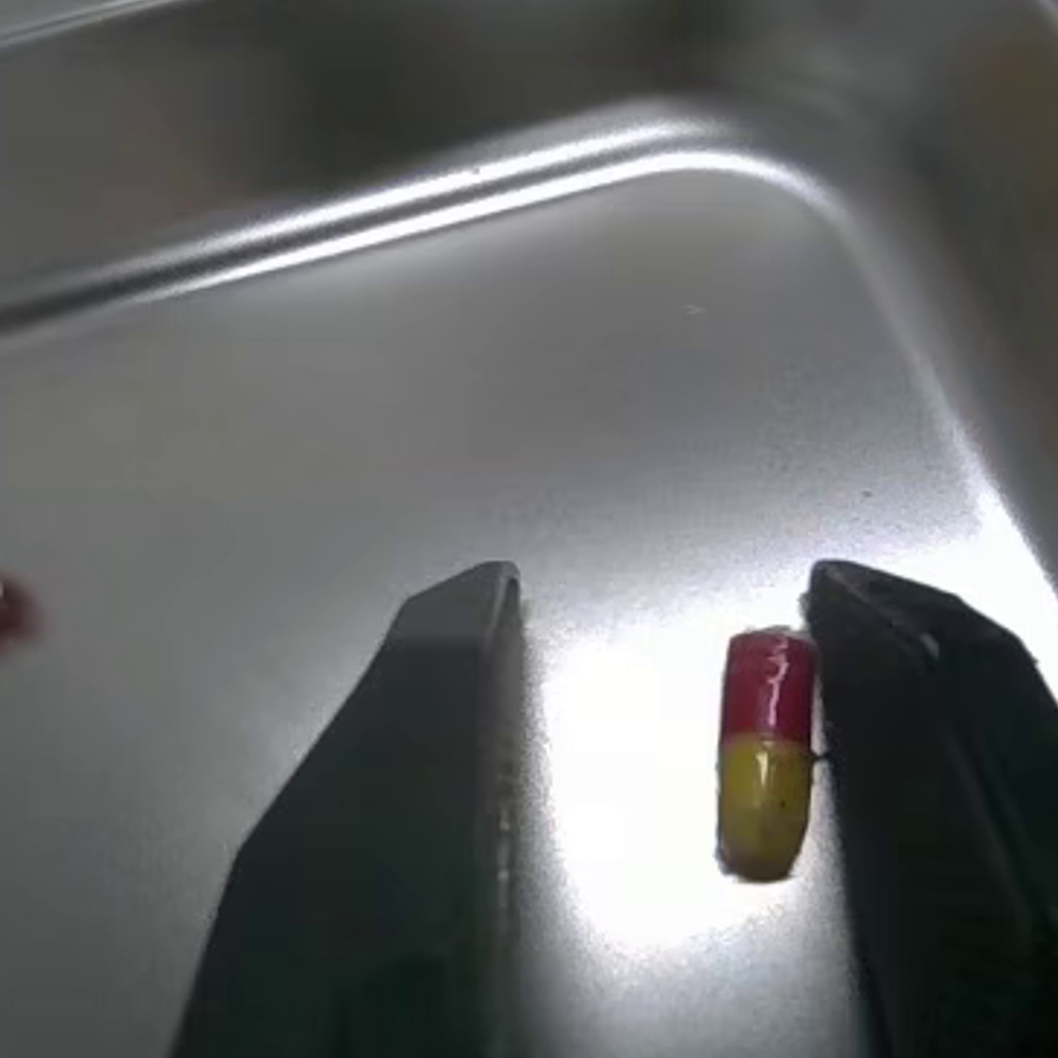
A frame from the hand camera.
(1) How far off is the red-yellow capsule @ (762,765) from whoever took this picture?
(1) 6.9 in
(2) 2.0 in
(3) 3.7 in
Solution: (3)
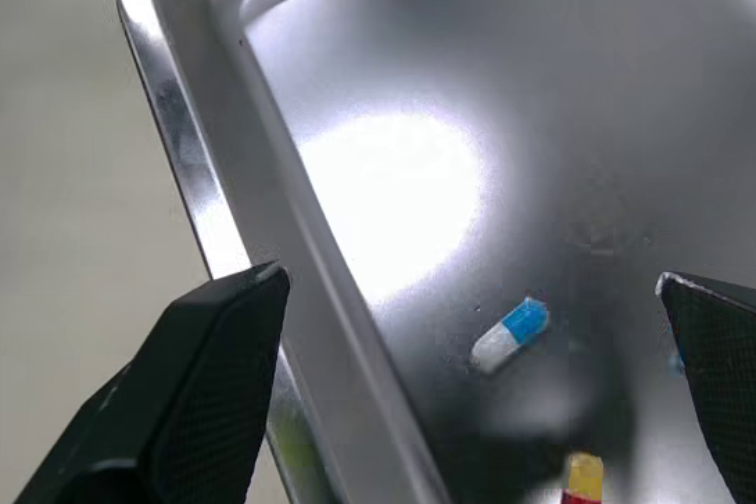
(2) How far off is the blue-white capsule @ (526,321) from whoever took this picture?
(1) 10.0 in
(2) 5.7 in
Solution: (2)
